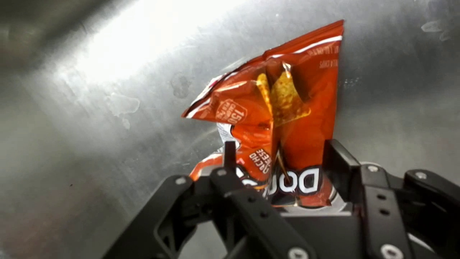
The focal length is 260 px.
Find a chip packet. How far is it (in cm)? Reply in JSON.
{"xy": [268, 101], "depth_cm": 17.2}
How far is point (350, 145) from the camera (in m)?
0.231
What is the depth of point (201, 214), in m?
0.118
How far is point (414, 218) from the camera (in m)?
0.113
